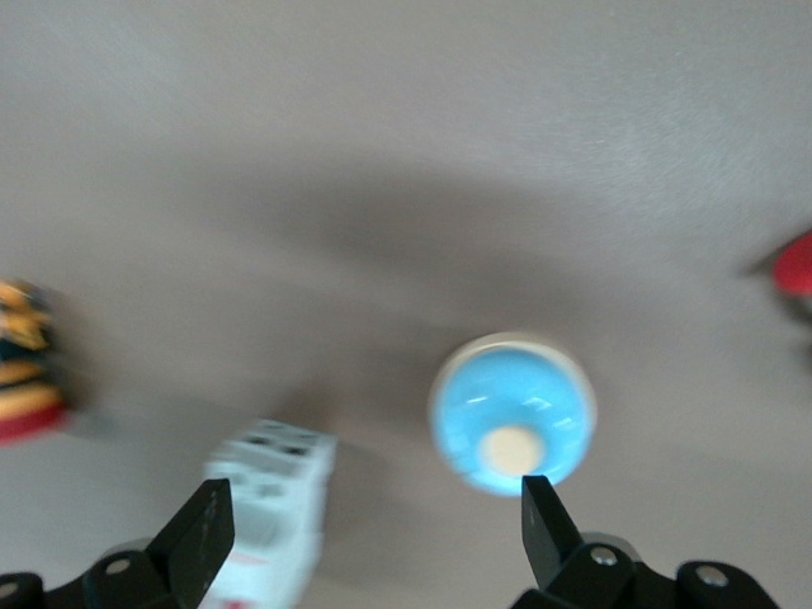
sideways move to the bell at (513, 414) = right: 4.8 cm
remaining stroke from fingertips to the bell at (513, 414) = 1.4 cm
